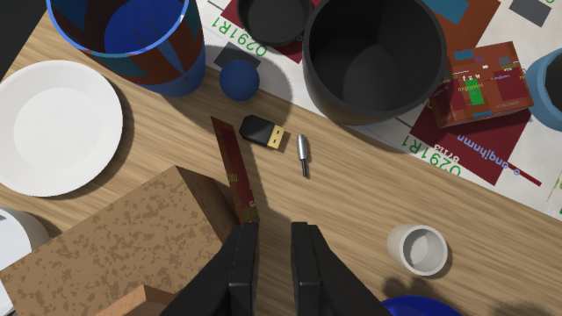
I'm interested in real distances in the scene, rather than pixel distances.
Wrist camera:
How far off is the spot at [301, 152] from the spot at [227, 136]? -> ~7.4 centimeters
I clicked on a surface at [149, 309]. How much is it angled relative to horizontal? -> ~58°
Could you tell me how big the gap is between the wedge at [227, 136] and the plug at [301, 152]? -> ~5.4 centimeters
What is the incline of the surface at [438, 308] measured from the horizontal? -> ~63°
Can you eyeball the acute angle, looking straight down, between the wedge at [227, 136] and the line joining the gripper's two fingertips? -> ~73°
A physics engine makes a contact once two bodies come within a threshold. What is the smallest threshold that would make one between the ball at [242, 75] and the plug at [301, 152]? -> ~5.9 centimeters
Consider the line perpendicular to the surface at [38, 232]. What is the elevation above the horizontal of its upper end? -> ~12°
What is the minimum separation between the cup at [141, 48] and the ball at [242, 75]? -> ~1.6 centimeters
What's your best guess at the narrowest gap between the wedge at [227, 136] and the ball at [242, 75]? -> ~2.4 centimeters
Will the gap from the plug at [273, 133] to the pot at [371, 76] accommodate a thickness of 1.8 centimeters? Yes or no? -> yes
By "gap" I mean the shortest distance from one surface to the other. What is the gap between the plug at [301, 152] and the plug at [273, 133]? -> ~1.4 centimeters
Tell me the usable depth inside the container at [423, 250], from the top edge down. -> ~2.5 centimeters
